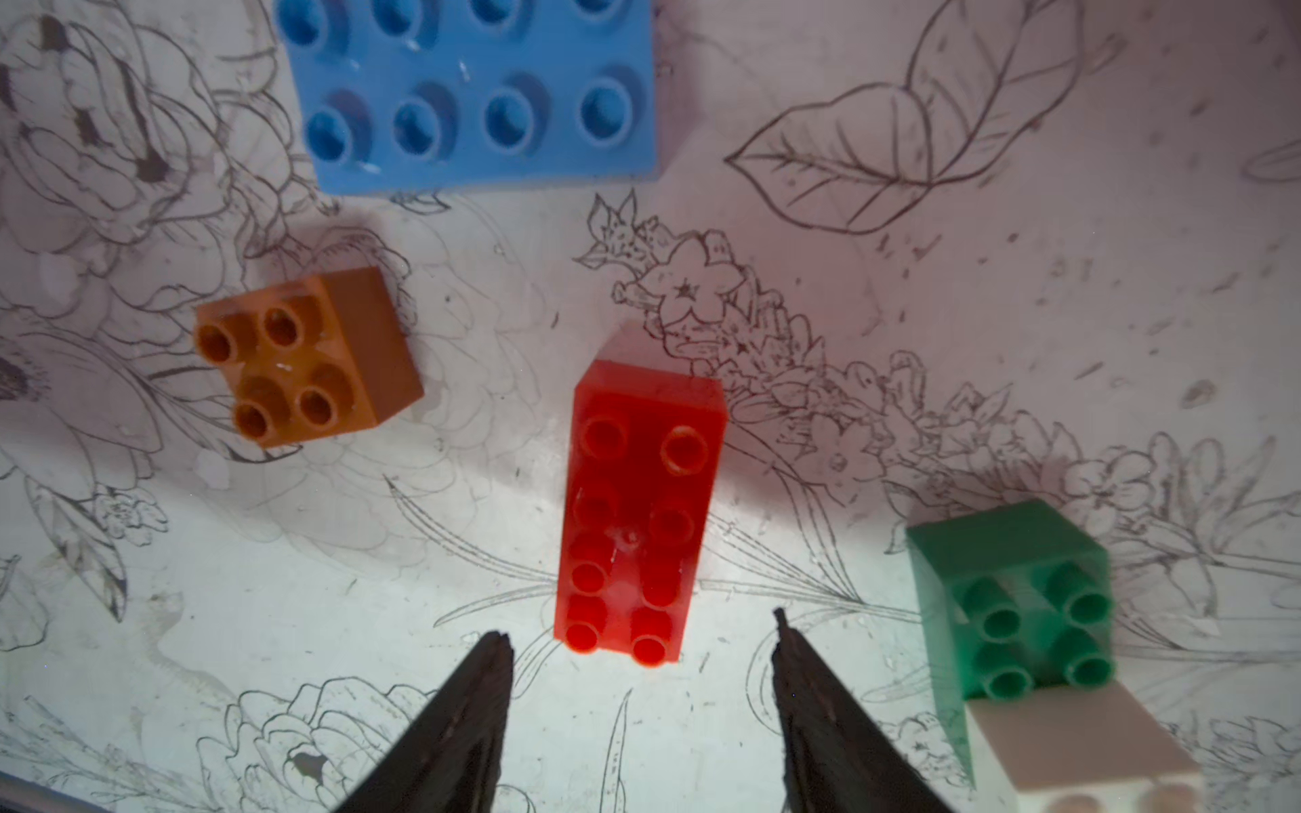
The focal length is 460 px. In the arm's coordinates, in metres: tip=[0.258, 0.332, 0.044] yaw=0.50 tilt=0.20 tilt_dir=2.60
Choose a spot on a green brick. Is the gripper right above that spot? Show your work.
Green brick: pixel (1009, 571)
Going straight down, the gripper lands at: (647, 618)
Gap right in the picture ~ 0.077 m
Gap up in the picture ~ 0.015 m
Picture right, in the arm's axes = (cos(yaw), sin(yaw)) = (cos(0.50), sin(0.50)) = (0.878, 0.479)
Picture up, in the arm's axes = (-sin(yaw), cos(yaw)) = (-0.479, 0.878)
Move = gap right * picture right + gap up * picture up = 0.077 * (0.878, 0.479) + 0.015 * (-0.479, 0.878) = (0.060, 0.050) m
Target = tip + move = (0.258, 0.332) + (0.060, 0.050) = (0.318, 0.382) m
Length of the move = sqrt(0.060**2 + 0.050**2) = 0.078 m
Lined up (within 0.02 m)? 0.078 >= 0.02, so no
